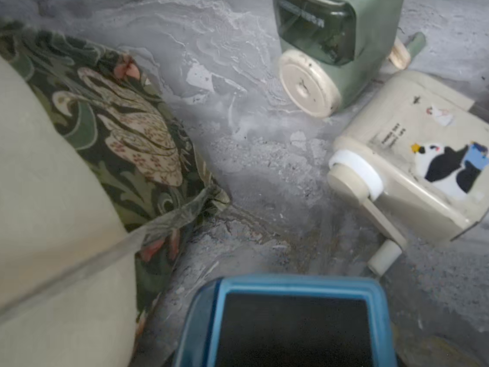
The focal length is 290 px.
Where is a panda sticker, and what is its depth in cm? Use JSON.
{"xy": [451, 168], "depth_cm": 14.5}
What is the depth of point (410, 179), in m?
0.148
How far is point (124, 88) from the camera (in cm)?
17.3
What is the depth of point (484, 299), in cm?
16.8
